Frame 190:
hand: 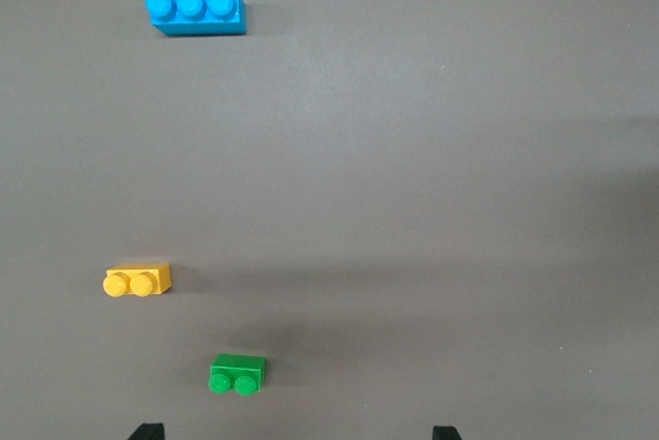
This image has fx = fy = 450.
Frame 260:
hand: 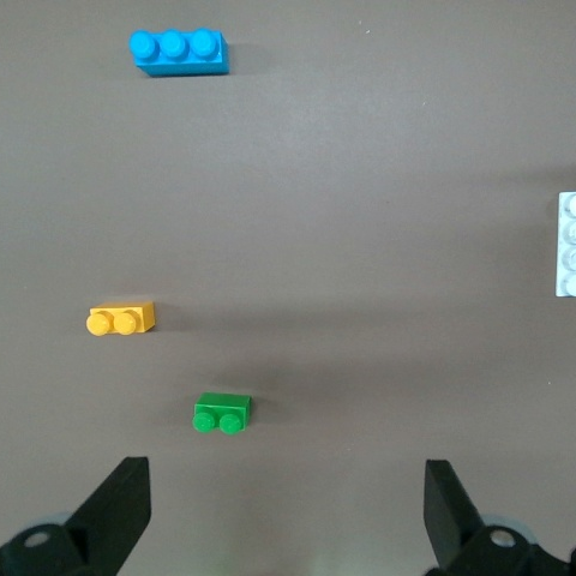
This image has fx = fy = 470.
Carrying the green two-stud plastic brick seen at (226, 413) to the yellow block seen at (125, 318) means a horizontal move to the left in the frame.
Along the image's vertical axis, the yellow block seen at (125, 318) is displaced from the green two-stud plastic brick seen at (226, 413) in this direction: up.
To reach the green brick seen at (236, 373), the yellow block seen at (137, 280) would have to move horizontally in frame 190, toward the right.
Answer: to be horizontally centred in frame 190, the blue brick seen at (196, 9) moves right.
